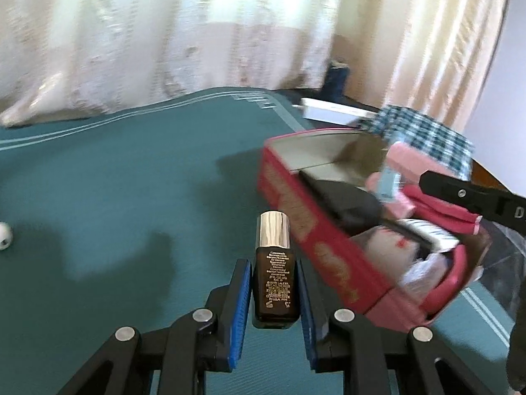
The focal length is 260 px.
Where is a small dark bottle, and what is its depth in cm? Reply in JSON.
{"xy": [272, 281], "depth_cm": 10.6}
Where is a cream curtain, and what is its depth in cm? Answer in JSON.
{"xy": [207, 9], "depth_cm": 35.2}
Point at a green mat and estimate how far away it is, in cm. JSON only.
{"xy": [102, 177], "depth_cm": 27.7}
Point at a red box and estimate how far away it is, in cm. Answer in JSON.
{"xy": [324, 256], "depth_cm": 22.3}
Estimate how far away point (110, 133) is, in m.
0.349
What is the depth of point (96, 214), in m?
0.234
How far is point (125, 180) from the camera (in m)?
0.280
